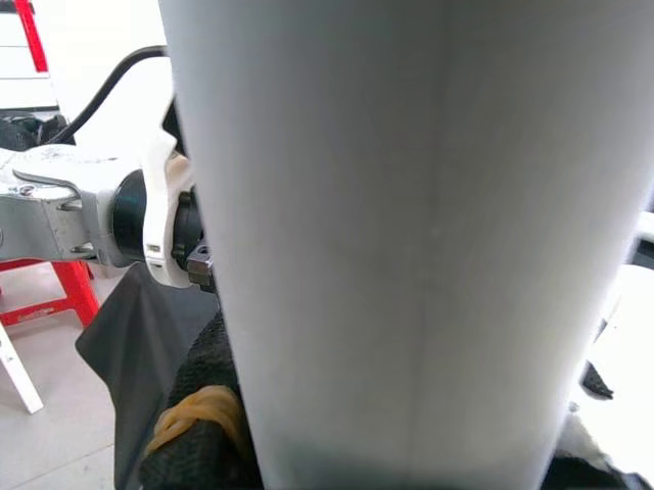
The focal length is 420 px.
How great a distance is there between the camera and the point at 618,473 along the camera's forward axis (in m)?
0.062

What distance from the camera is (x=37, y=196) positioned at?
0.182m

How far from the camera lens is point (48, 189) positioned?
0.185 metres

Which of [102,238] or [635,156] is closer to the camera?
[635,156]

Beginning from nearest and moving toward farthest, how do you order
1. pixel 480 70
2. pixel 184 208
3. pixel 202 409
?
1. pixel 480 70
2. pixel 202 409
3. pixel 184 208

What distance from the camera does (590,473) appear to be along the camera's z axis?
0.063 metres

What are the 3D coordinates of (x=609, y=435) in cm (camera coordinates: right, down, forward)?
(4.4, 3.0, 6.5)

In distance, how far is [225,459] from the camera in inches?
2.46

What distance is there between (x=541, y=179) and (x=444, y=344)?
2.1 centimetres

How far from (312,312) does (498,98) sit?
3.1 centimetres

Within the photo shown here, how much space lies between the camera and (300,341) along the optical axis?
53 millimetres

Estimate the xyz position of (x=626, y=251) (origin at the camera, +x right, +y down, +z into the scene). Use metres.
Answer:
(0.036, 0.001, 0.050)

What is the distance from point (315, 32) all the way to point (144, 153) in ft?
0.460

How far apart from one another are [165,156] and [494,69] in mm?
144

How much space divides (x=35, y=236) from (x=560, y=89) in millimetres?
221

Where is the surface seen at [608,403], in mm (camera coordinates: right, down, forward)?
(46, 27, 69)

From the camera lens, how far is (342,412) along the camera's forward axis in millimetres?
56

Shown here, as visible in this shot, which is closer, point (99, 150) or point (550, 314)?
point (550, 314)

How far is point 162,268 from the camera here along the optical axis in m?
0.175

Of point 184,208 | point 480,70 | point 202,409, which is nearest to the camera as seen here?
point 480,70

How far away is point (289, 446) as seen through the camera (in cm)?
6.2

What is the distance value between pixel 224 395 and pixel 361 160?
46mm

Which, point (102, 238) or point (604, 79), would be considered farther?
point (102, 238)
